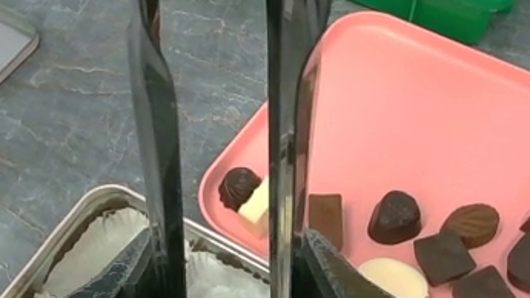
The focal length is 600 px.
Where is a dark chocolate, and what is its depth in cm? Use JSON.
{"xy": [397, 218], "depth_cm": 36.0}
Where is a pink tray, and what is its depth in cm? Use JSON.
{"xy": [423, 115], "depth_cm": 41.8}
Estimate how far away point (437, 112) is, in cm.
41.8
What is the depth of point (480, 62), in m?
0.43
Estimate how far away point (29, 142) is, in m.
0.44
